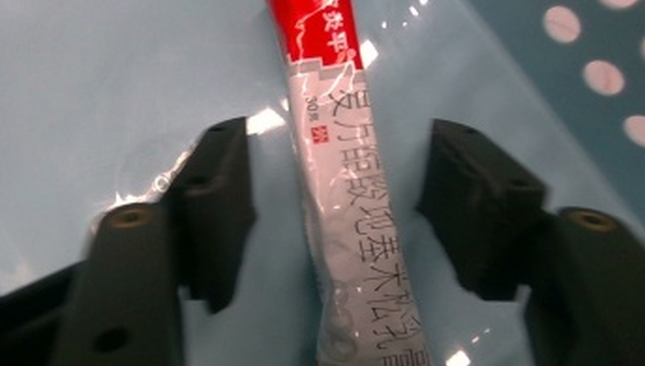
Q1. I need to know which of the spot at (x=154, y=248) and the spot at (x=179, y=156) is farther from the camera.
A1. Farther: the spot at (x=179, y=156)

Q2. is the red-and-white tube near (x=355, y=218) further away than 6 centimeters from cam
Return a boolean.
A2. True

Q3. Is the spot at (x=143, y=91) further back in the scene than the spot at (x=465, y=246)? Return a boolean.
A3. True

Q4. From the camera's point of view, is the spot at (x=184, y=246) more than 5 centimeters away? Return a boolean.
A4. True

